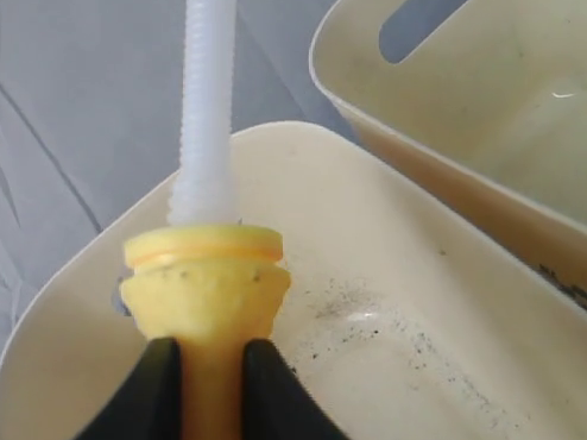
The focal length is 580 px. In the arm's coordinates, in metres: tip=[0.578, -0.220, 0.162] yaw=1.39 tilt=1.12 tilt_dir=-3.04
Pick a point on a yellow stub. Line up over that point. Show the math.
Yellow stub: pixel (207, 287)
Where the gripper would land: (216, 380)
Error right in the picture ≈ 0.009 m
Error up in the picture ≈ 0.008 m
Picture right, in the arm's axes = (cos(yaw), sin(yaw)) = (cos(1.39), sin(1.39)) = (0.180, 0.984)
Picture up, in the arm's axes = (-sin(yaw), cos(yaw)) = (-0.984, 0.180)
Move = error right · picture right + error up · picture up = 0.009 · (0.180, 0.984) + 0.008 · (-0.984, 0.180) = (-0.006, 0.010) m
New position = tip + move = (0.578, -0.220) + (-0.006, 0.010) = (0.572, -0.210) m
Distance to move = √((-0.006)² + 0.010²) = 0.012 m
Lined up before moving (within 0.02 m)? 0.012 < 0.02, so yes
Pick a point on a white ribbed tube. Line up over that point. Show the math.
White ribbed tube: pixel (204, 190)
Where the gripper would land: (216, 380)
Error right in the picture ≈ 0.011 m, after correcting for the viewing angle (in raw pixels, the point is left of the landing spot)
Error up in the picture ≈ 0.027 m
Picture right, in the arm's axes = (cos(yaw), sin(yaw)) = (cos(1.39), sin(1.39)) = (0.180, 0.984)
Picture up, in the arm's axes = (-sin(yaw), cos(yaw)) = (-0.984, 0.180)
Move = error right · picture right + error up · picture up = 0.011 · (0.180, 0.984) + 0.027 · (-0.984, 0.180) = (-0.025, 0.016) m
New position = tip + move = (0.578, -0.220) + (-0.025, 0.016) = (0.553, -0.204) m
Distance to move = √((-0.025)² + 0.016²) = 0.030 m
Lined up before moving (within 0.02 m)? 0.030 ≥ 0.02, so no
